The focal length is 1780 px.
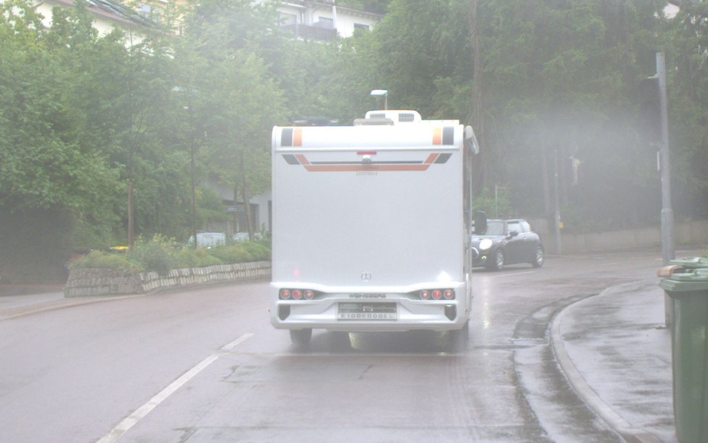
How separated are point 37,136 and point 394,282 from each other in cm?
3793

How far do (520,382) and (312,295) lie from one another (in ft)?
13.5

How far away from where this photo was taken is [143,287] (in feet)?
118

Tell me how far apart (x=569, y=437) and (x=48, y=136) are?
44461 millimetres

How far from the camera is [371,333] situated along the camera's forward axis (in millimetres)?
19905

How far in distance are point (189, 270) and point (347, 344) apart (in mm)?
18243

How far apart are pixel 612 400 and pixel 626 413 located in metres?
1.28

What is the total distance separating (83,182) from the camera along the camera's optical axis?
55.4 meters

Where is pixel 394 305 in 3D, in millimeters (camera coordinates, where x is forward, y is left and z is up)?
(19833, -454, -930)

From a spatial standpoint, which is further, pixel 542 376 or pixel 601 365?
pixel 601 365

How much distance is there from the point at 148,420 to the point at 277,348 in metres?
6.70

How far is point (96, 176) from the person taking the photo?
55.5 meters

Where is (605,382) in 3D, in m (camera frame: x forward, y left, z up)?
(16.03, -2.27, -1.45)

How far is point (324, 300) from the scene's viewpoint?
65.2ft

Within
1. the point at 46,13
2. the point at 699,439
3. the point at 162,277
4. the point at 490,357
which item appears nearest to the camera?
the point at 699,439

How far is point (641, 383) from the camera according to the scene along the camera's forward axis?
15980mm

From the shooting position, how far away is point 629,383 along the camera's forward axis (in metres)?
16.0

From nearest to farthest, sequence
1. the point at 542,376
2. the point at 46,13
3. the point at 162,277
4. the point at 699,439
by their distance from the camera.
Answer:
the point at 699,439, the point at 542,376, the point at 162,277, the point at 46,13

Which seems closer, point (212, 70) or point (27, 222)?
point (212, 70)

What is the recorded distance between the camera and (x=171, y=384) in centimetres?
1669

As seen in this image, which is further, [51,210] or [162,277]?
[51,210]

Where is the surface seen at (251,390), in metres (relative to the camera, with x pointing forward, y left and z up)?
(16.08, 0.92, -1.52)

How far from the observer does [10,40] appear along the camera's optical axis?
224 ft
